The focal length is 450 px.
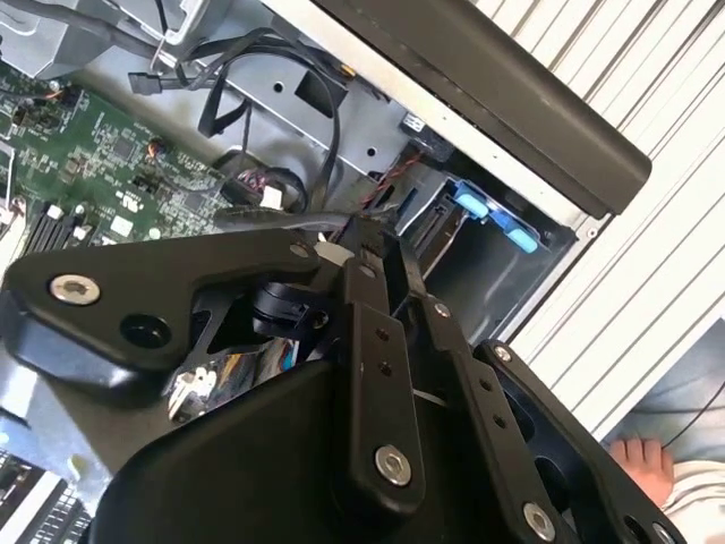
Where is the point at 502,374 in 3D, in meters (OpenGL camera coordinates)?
(0.035, -0.026, -0.111)

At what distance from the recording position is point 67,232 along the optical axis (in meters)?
0.311

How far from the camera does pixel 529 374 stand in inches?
4.52

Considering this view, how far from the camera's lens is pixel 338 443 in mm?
68

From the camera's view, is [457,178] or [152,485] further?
[457,178]

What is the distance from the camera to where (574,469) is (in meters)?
0.092

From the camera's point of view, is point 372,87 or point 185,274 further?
point 372,87

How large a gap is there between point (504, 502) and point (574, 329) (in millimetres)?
409

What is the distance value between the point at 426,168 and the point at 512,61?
0.244ft

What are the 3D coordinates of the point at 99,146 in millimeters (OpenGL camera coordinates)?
(-184, 88, -312)

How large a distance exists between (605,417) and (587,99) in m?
0.326

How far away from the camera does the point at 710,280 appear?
424 mm

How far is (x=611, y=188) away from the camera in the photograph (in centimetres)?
19.8

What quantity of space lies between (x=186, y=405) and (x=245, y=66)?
0.281 m

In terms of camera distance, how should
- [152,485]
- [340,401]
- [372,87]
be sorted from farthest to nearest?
[372,87] > [340,401] > [152,485]

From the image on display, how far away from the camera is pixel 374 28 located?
16.9cm

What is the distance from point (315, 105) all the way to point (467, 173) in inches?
3.57

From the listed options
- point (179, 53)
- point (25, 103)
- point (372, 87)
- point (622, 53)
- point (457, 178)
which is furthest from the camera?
point (622, 53)

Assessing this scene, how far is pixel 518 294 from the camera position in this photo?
234 millimetres

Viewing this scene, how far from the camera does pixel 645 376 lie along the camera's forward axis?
0.461 metres

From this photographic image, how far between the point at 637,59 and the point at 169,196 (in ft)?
1.229

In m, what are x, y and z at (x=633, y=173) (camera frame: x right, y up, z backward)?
(0.121, 0.043, -0.198)

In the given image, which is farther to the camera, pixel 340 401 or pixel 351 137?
pixel 351 137
